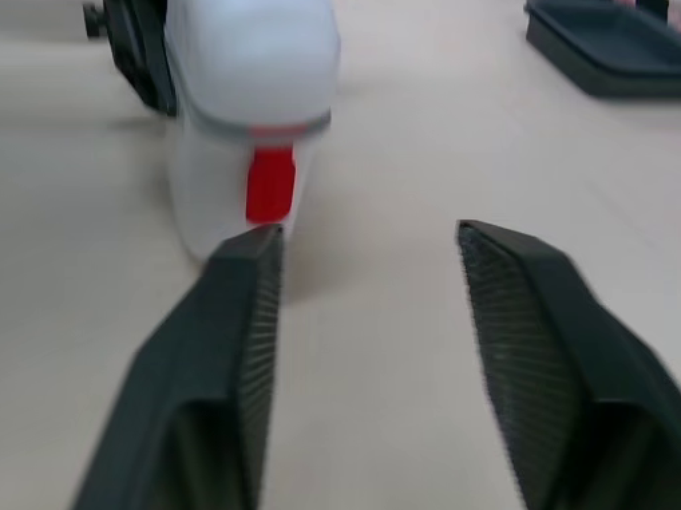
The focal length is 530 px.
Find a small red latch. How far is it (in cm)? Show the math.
Position in the image: (270, 185)
Edges: (248, 184), (295, 184)
Size in the image = 295 - 248 = 47 px
Physical size ≈ 1.5 cm
Depth = focal length * physical size / size in the image = 530 * 1.5 / 47 = 16.9 cm
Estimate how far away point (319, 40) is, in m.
0.145
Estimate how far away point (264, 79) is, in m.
0.140
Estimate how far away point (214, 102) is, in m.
0.145
